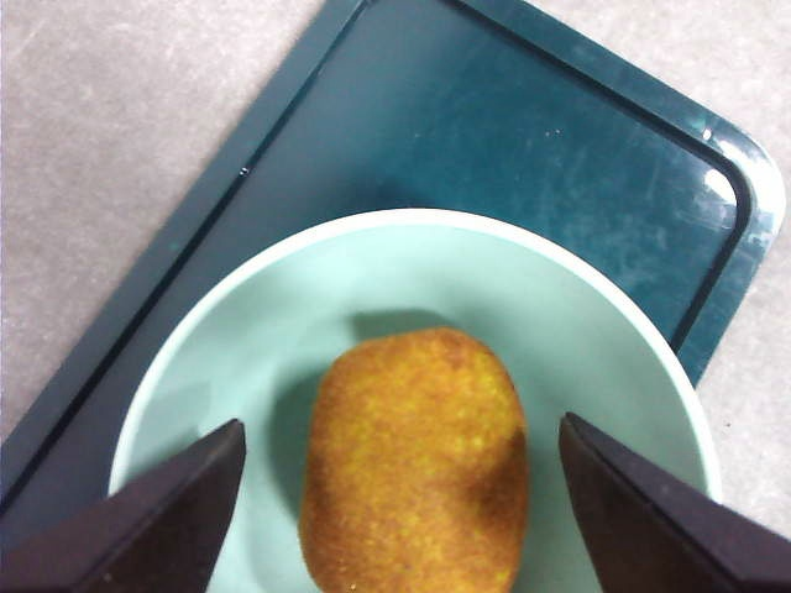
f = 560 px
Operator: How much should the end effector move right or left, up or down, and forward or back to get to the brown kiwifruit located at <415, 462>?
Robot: Right by 0.1 in; down by 0.2 in; back by 0.2 in.
